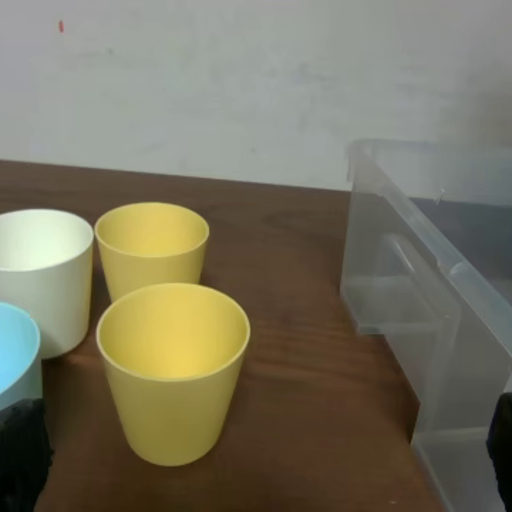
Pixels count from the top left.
The forward distance from the fingertips along the tool axis to the pale white cup at (27, 246) is 224 mm.
Counting only the direction the gripper points, the container at (461, 212) is ahead of the jaw tips by 314 mm.
The fingertips would come level with the yellow cup at (174, 329) after a forward move of 155 mm.
